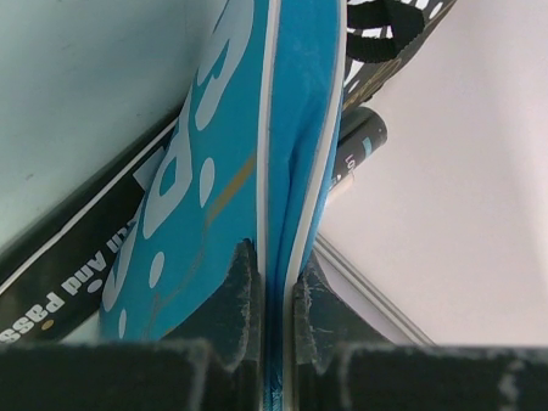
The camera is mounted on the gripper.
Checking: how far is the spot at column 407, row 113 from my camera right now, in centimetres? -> Roughly 71.6 cm from the viewpoint.
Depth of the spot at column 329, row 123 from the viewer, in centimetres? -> About 13.5 cm from the camera.
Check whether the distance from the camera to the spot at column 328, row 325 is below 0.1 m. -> Yes.
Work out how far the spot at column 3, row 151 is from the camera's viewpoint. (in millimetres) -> The depth is 223 mm.
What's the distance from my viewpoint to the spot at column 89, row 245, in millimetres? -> It's 311 mm away.
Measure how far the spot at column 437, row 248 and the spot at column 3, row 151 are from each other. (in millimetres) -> It's about 772 mm.
